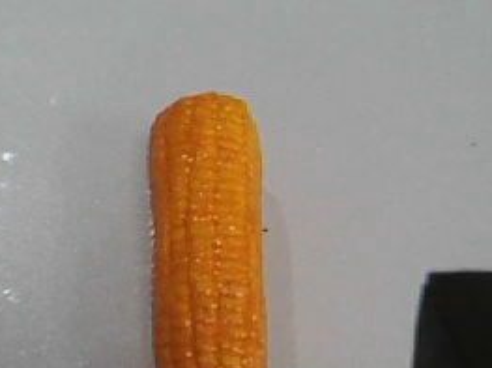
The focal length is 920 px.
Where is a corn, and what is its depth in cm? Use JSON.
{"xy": [208, 266], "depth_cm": 31.5}
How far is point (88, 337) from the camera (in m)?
0.344
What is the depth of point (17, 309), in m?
0.351
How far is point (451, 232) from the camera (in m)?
0.368
